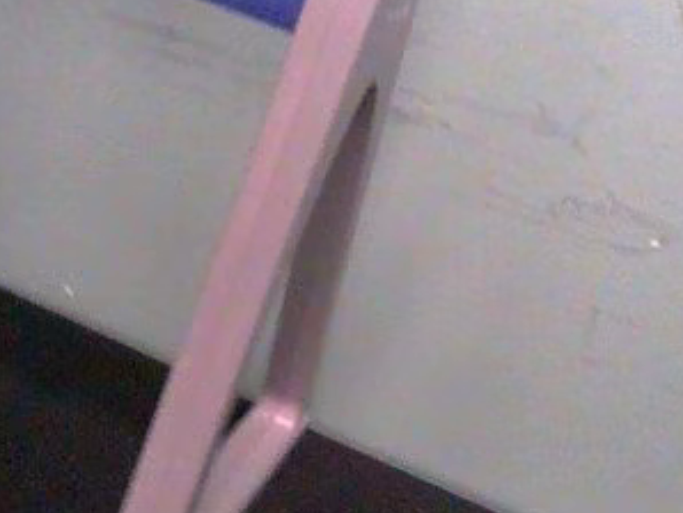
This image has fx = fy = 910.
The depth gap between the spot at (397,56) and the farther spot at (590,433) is 11.0cm.
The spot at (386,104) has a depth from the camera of 33.4cm.
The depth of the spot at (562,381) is 42.3cm.
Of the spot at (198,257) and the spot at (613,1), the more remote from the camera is the spot at (198,257).
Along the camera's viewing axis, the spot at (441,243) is 42.1cm out.
